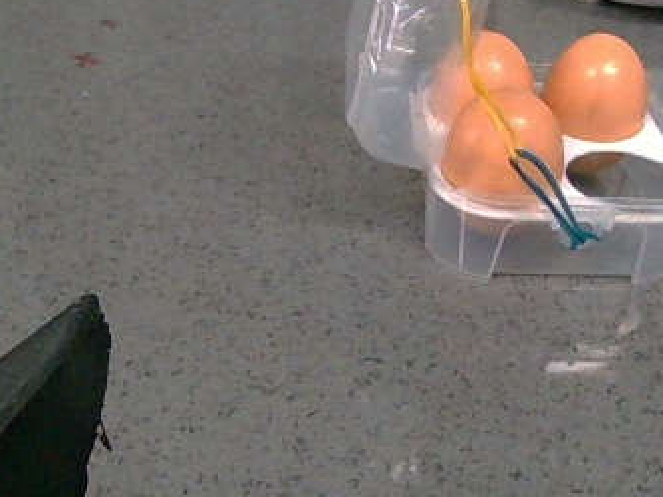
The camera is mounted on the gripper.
side shift to align with the box at (x=521, y=235) (m): 0.05 right
the box at (x=521, y=235) along-axis offset from the jaw tips (m): 0.14
